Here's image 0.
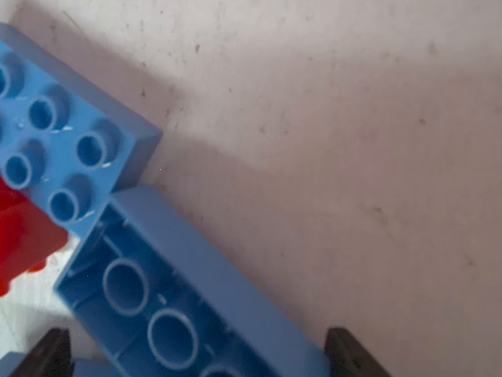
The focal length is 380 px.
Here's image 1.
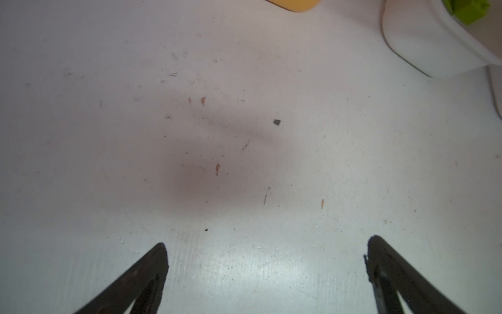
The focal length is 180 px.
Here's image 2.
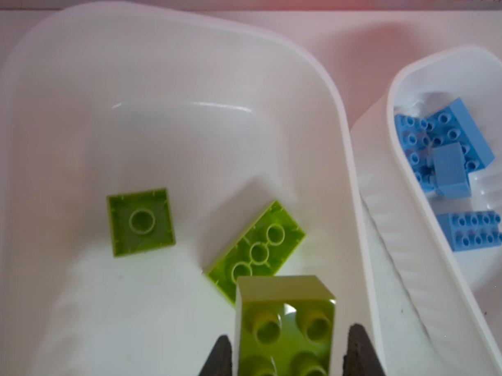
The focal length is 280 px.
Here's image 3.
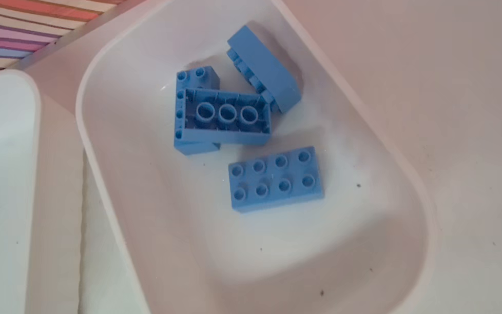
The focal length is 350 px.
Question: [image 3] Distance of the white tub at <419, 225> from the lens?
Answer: 17 cm

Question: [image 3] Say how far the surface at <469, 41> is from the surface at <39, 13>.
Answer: 42 cm

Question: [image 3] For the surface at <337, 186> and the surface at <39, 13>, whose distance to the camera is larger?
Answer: The surface at <39, 13>

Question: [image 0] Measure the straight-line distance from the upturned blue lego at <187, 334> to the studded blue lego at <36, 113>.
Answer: 7 cm

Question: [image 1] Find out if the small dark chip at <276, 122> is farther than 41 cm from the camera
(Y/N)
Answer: N

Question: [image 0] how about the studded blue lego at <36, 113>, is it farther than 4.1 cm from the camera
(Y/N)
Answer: Y

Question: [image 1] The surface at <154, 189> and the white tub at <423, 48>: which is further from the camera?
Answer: The white tub at <423, 48>

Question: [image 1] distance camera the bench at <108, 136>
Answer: 15 cm

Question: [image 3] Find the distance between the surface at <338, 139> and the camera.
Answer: 25 cm

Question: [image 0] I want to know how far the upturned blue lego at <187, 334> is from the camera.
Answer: 10 cm

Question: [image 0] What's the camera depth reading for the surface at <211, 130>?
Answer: 11 cm

